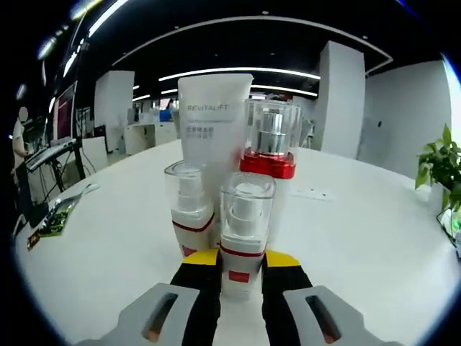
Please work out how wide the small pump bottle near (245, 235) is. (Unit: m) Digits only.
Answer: 0.028
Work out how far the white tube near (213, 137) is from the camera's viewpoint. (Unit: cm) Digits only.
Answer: 10.5
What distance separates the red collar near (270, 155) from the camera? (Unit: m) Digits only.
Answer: 0.099
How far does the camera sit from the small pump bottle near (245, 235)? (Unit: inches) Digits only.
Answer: 3.3
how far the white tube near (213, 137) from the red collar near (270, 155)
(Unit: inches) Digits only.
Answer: 1.7
